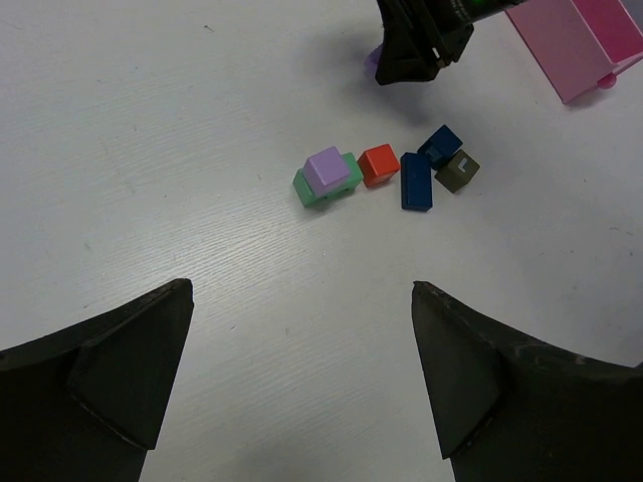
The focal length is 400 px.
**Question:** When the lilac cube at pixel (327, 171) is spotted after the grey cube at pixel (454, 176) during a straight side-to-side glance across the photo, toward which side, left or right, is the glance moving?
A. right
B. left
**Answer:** B. left

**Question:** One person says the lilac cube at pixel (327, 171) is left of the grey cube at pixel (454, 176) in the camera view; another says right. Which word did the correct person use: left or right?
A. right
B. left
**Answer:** B. left

